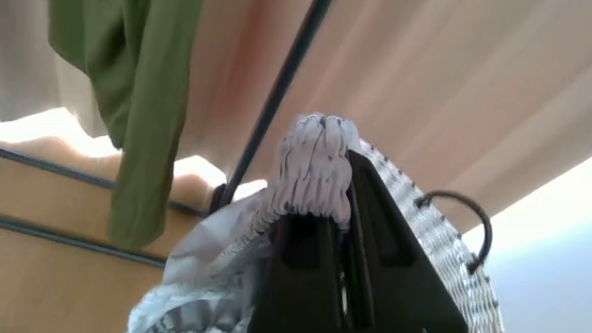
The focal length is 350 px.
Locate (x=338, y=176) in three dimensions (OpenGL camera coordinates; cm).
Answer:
(1.3, -0.3, -10.8)

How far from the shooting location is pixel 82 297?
655 mm

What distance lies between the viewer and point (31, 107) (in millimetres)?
819

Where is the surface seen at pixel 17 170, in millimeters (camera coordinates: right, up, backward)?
(-579, -9, -735)

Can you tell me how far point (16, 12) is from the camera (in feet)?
2.16

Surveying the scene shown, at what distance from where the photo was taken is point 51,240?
69.0cm

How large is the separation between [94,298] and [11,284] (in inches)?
5.39

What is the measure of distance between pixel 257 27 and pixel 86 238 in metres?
0.54

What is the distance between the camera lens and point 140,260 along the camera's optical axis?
726 mm

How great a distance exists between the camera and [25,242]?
672 mm

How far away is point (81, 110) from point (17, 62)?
148 millimetres

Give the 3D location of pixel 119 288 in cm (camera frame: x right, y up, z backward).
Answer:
(-34.7, -24.2, -68.5)

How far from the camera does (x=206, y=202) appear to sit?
0.88 metres

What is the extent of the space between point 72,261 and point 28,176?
0.701ft

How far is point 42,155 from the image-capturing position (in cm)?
77.1

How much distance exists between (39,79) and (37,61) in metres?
0.06

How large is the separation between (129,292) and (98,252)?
0.10m

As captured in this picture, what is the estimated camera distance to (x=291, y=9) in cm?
61.3

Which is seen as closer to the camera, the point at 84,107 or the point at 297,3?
the point at 297,3
